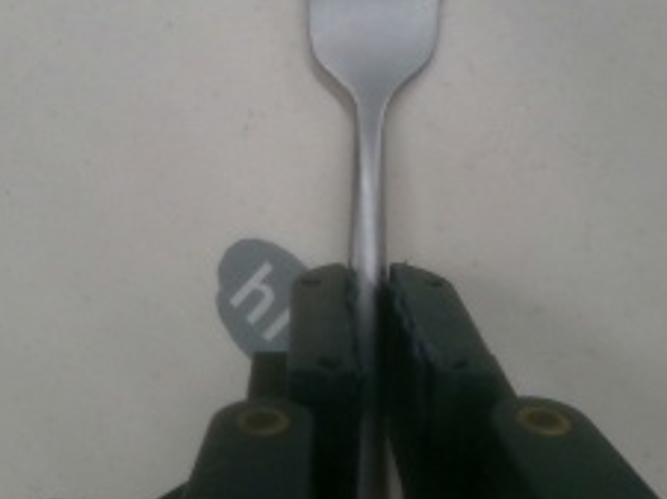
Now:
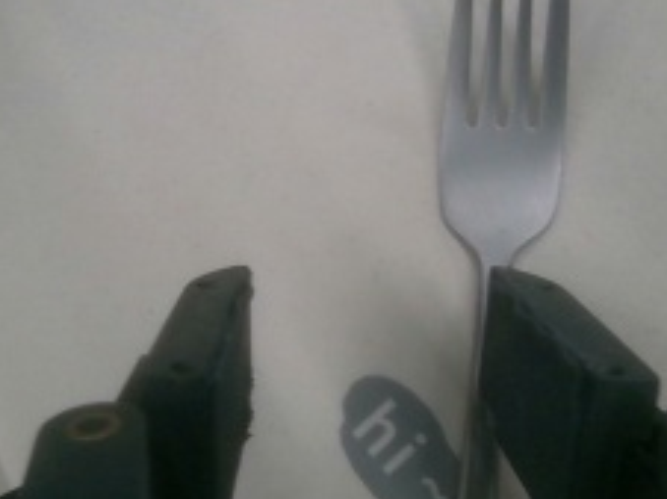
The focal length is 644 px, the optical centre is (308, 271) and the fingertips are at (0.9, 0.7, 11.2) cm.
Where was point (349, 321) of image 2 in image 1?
[220, 183]
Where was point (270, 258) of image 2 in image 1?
[135, 120]
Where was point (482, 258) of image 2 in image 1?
[358, 102]
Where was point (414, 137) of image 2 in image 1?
out of view
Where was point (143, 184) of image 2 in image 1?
out of view
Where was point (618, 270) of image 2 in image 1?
[503, 102]
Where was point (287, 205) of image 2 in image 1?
[148, 60]
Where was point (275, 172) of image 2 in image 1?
[133, 25]
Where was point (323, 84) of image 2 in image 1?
out of view
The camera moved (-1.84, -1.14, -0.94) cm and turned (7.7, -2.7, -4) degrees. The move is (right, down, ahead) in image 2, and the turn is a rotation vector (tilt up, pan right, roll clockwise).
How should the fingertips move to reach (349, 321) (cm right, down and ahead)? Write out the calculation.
Same point in image 1: (220, 183)
Lens distortion: small
Corrected for the turn = (220, 183) rotated by (-7.7, 2.7, 4) degrees = (255, 265)
Parallax in x = 255 − 349 = -94 px
Pixels from centre = 255 − 308 = -53 px
Depth = (focal length × move right − pixels from centre × move ahead) ÷ parallax = (644 × (-1.84) − (-53) × (-0.94)) ÷ (-94) = (-1184.96 − 49.82) ÷ (-94) = -1234.78 ÷ (-94) = 13.1 cm
Right of the camera = (x − centre x) × depth ÷ focal length = (349 − 308) × 13.1 ÷ 644 = 0.8 cm
Down from the camera = (y − centre y) × depth ÷ focal length = (321 − 271) × 13.1 ÷ 644 = 1.0 cm
Offset = (right, down, depth) − fingertips = (0.8, 1.0, 13.1) − (0.9, 0.7, 11.2) = (-0.1, 0.3, 1.9) cm
Between the fingers? no
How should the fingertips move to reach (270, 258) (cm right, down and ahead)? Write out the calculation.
Same point in image 1: (135, 120)
Lens distortion: small
Corrected for the turn = (135, 120) rotated by (-7.7, 2.7, 4) degrees = (178, 200)
Parallax in x = 178 − 270 = -92 px
Pixels from centre = 178 − 308 = -130 px
Depth = (focal length × move right − pixels from centre × move ahead) ÷ parallax = (644 × (-1.84) − (-130) × (-0.94)) ÷ (-92) = (-1184.96 − 122.2) ÷ (-92) = -1307.16 ÷ (-92) = 14.2 cm
Right of the camera = (x − centre x) × depth ÷ focal length = (270 − 308) × 14.2 ÷ 644 = -0.8 cm
Down from the camera = (y − centre y) × depth ÷ focal length = (258 − 271) × 14.2 ÷ 644 = -0.3 cm
Offset = (right, down, depth) − fingertips = (-0.8, -0.3, 14.2) − (0.9, 0.7, 11.2) = (-1.7, -1.0, 3.0) cm
Between the fingers? no
